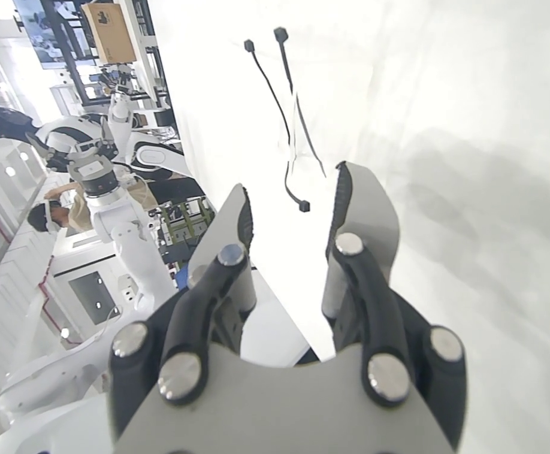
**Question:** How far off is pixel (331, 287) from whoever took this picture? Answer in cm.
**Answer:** approximately 8.8cm

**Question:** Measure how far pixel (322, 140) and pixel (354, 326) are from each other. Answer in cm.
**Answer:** approximately 12.4cm

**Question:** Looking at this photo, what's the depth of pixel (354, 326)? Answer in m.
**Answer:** approximately 0.074m

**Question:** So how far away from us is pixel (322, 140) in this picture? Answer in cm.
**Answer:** approximately 16.6cm

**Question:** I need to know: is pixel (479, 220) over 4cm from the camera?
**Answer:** yes

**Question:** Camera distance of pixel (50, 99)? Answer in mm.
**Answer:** approximately 4171mm

